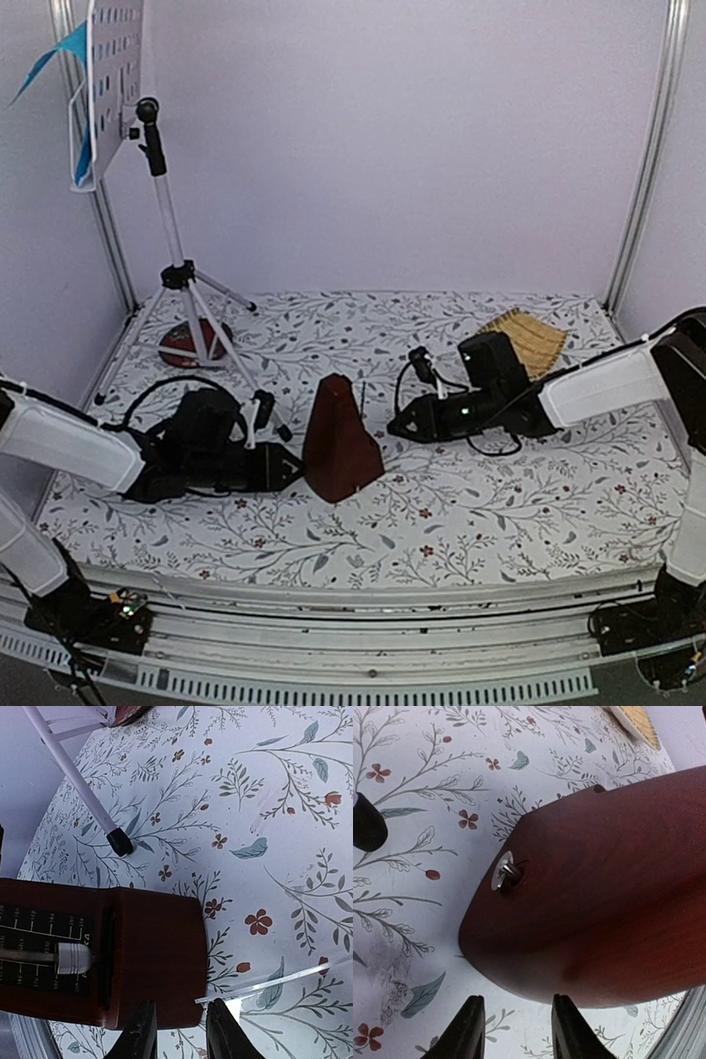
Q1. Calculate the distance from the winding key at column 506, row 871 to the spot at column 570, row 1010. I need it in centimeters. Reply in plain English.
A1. Roughly 6.5 cm in a straight line.

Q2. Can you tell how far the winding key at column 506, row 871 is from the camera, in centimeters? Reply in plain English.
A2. Maybe 11.2 cm.

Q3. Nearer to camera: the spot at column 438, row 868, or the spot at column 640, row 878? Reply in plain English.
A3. The spot at column 640, row 878 is closest.

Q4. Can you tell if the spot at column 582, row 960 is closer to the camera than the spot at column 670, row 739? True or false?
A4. true

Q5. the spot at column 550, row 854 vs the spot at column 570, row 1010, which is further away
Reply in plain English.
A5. The spot at column 550, row 854, it's more distant.

